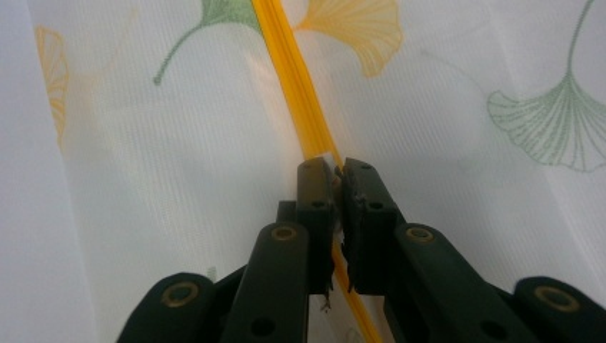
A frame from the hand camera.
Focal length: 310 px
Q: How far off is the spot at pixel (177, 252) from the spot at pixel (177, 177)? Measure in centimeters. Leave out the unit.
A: 2.7
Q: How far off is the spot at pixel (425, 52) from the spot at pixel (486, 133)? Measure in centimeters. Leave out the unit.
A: 4.0
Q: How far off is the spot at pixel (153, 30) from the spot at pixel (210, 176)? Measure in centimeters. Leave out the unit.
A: 6.4
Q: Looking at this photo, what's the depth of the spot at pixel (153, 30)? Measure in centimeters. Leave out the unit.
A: 12.3
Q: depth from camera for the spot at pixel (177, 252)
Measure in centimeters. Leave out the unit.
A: 11.2
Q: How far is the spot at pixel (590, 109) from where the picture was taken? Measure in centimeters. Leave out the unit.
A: 12.2
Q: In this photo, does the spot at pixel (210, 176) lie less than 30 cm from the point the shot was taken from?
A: yes
